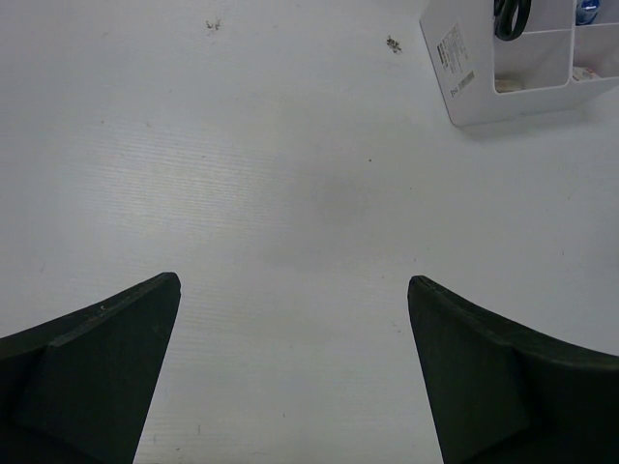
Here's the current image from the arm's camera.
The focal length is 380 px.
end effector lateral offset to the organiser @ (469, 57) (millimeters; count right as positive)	166
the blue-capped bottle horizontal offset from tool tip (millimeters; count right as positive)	273
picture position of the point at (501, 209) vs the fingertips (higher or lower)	higher
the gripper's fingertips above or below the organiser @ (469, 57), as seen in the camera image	below
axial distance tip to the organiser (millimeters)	292
